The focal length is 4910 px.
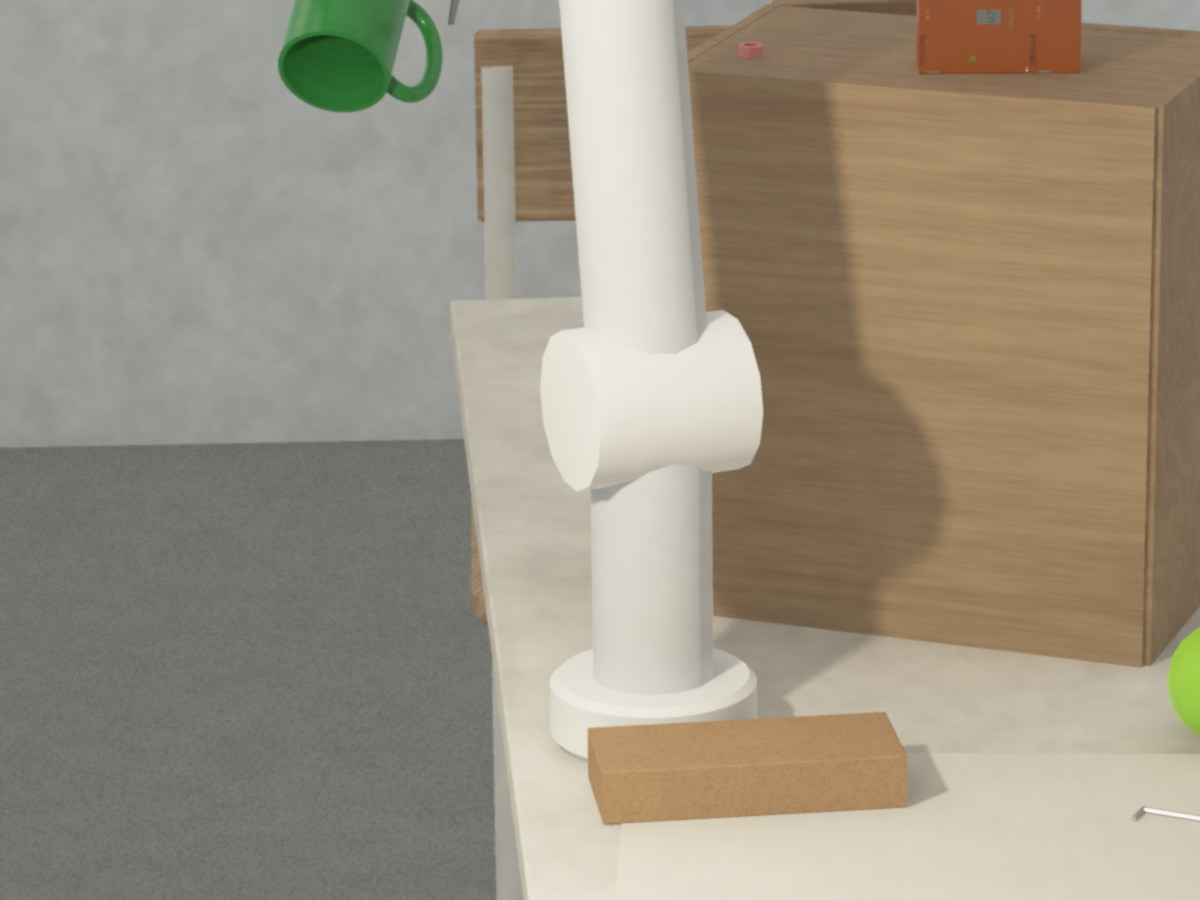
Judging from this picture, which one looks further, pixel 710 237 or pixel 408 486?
pixel 408 486

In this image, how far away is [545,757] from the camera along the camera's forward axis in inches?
102.38

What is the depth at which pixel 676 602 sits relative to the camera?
2573 millimetres

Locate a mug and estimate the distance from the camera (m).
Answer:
(354, 52), 2.928 m

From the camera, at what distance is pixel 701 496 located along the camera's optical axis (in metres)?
2.567

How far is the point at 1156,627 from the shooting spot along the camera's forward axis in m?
2.725

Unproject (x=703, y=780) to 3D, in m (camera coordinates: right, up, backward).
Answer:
(0.053, -0.169, -2.506)

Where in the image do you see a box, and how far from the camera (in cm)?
(746, 767), 250.7 cm

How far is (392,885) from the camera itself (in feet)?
15.384

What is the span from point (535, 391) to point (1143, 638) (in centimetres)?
63.4

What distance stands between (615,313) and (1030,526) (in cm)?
31.7

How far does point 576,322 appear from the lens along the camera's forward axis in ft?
11.101

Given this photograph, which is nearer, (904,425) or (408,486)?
(904,425)

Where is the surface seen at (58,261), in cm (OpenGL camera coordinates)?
(-65.6, 22.8, -594.9)

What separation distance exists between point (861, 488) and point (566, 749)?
26.3 cm

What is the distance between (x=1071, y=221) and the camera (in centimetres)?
265.9

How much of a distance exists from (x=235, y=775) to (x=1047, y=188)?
95.81 inches

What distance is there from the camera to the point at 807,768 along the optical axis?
8.238 feet

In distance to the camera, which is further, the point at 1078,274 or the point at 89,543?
the point at 89,543
